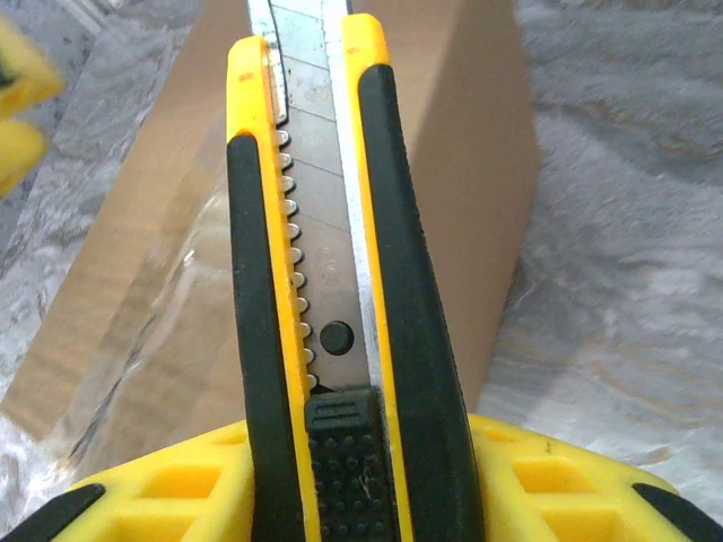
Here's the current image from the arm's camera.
Q1. What distance separates the metal blade at (311, 125) from the camera (centimeters)?
A1. 7.8 centimeters

Q2. Estimate how far from the lens the spot at pixel (572, 27) is. Give it in centimeters.
A2. 31.4 centimeters

Q3. How far away does the spot at pixel (356, 314) sit from the point where this was shot (centimeters)?
A3. 7.4 centimeters

Q4. What's the z-distance of the spot at pixel (142, 228) from the camera (centimeters)?
A4. 16.0 centimeters

